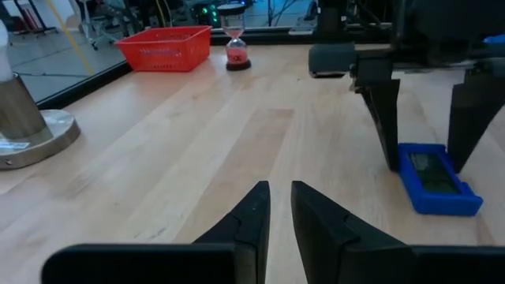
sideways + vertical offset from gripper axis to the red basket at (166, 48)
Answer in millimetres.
It's 165 mm to the left and 62 mm up in the gripper's frame.
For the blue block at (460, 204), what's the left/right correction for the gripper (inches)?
From here, 4.9 in to the right.
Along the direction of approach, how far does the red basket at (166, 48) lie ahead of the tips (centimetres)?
Approximately 37.5 cm.
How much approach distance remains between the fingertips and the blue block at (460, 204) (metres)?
That'd be 0.045 m.
